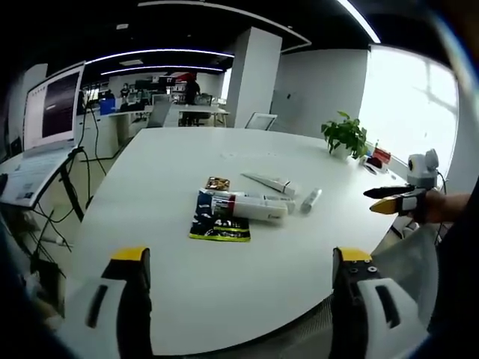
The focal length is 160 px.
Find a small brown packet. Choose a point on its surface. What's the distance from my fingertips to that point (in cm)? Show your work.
Where the fingertips would meet: at (239, 239), depth ≈ 12.4 cm
Small brown packet: at (218, 183), depth ≈ 45.6 cm
Forward = object depth − fingertip depth = 45.6 − 12.4 = 33.2 cm
Right of the fingertips ≈ -6.9 cm
Down from the fingertips ≈ -3.7 cm
Total distance = √(forward² + right² + down²) = √(33.2² + (-6.9)² + (-3.7)²) = 34.1 cm
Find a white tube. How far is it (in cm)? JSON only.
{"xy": [271, 182], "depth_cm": 47.7}
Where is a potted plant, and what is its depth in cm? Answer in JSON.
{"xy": [346, 137], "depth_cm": 87.1}
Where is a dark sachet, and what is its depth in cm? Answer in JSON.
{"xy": [218, 226], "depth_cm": 30.8}
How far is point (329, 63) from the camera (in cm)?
209.2
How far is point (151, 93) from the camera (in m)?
3.81
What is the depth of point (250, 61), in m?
2.33
